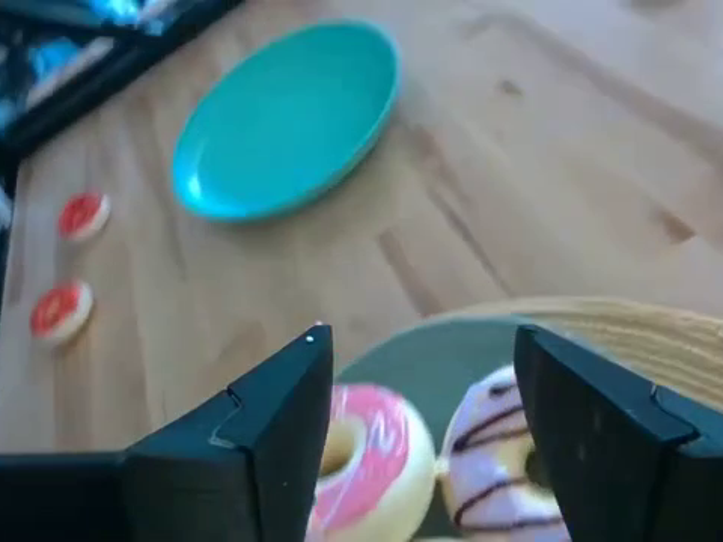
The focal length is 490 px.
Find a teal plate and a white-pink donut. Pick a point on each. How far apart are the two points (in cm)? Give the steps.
Teal plate: at (285, 125), depth ~ 39.6 cm
White-pink donut: at (502, 509), depth ~ 17.3 cm
Gap in the image plane ~ 23.6 cm
Depth gap = 39.6 - 17.3 = 22.3 cm
Distance = sqrt(gap in the image plane**2 + depth gap**2) = sqrt(23.6**2 + 22.3**2) = 32.5 cm
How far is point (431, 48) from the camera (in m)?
0.38
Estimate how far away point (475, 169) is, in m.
0.30
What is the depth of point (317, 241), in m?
0.32
